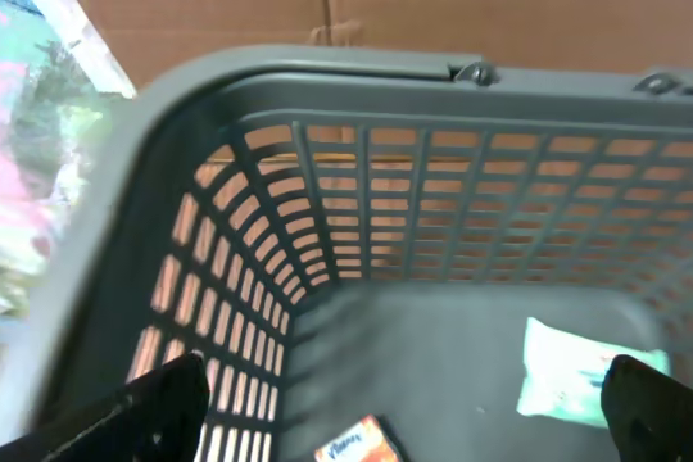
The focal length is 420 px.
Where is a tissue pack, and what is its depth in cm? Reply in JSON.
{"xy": [579, 372], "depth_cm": 36.7}
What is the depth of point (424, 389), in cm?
37.4
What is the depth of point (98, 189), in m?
0.165
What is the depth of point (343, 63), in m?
0.211
